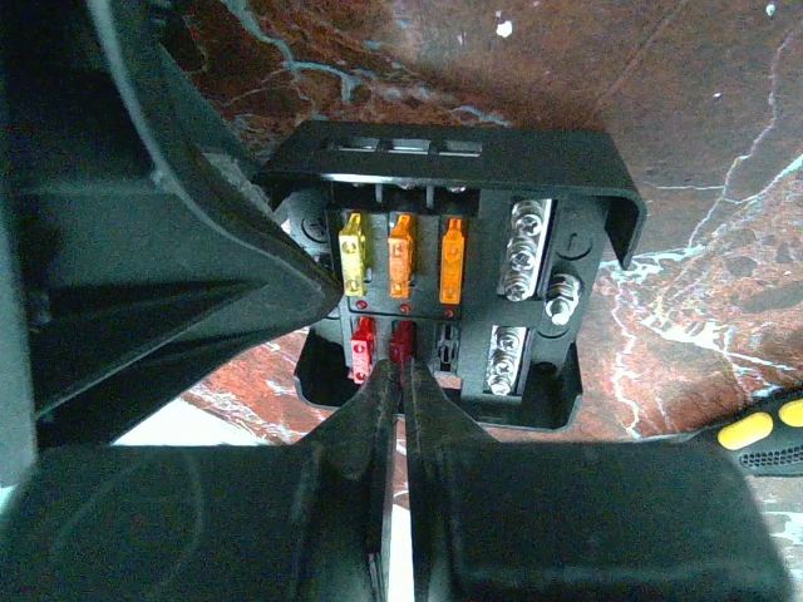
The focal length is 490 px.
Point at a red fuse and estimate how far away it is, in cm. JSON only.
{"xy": [403, 335], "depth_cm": 14.1}
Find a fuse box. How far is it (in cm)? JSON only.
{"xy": [461, 237], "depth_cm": 11.4}
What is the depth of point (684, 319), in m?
0.158
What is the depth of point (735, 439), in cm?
17.2
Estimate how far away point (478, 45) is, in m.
0.115
